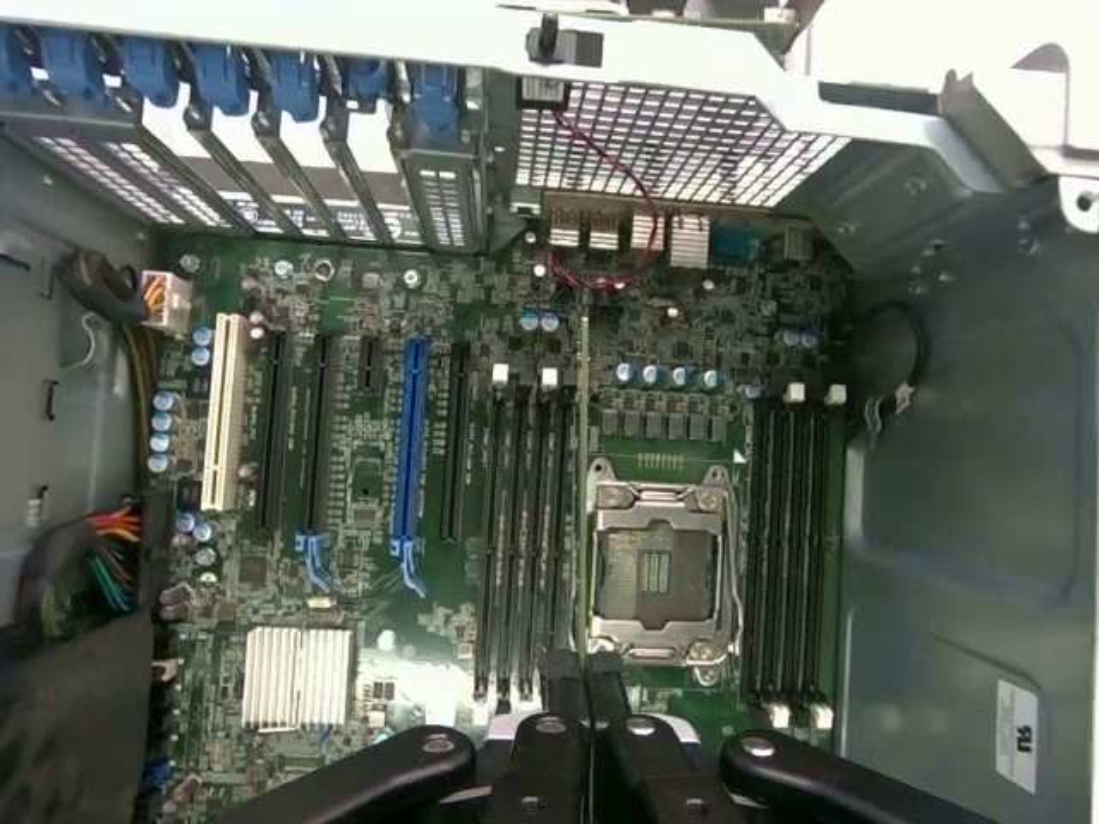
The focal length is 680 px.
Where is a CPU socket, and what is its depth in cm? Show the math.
Position in the image: (665, 605)
Endpoints: (664, 483), (664, 665)
Size in pixels = 665 - 483 = 182 px
Real size ≈ 8.4 cm
Distance = focal length * real size / size in pixels = 680 * 8.4 / 182 = 31.4 cm
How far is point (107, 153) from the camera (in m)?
0.223
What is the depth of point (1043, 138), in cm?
18.3
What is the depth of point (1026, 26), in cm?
36.8
